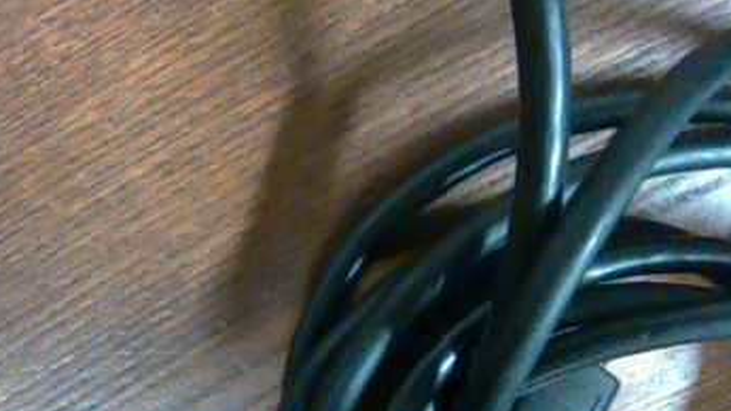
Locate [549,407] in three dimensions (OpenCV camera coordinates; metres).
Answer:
(0.028, 0.031, 0.107)

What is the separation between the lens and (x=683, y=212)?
11.7 centimetres

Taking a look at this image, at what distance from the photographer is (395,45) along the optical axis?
10.8 cm

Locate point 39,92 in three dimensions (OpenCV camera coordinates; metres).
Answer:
(-0.051, -0.018, 0.103)

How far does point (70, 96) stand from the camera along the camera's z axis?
104 millimetres

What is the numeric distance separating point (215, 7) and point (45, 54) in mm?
27

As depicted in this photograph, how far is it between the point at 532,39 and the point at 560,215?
0.021 metres

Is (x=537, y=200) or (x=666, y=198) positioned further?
(x=666, y=198)

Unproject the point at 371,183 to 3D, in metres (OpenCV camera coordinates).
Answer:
(0.001, -0.003, 0.111)

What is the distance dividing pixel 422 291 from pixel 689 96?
0.041m

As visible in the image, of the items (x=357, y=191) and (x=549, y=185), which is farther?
(x=357, y=191)

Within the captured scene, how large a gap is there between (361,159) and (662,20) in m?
0.051

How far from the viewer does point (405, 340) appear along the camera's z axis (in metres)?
0.100

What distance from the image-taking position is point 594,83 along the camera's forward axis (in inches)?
4.43

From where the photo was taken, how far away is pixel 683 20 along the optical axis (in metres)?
0.112

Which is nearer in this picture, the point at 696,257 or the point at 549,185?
the point at 549,185

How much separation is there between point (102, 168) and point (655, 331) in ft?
0.280

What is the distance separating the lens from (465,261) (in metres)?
0.101

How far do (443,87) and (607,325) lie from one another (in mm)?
43

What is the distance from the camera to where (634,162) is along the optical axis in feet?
0.274

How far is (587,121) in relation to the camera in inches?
4.19
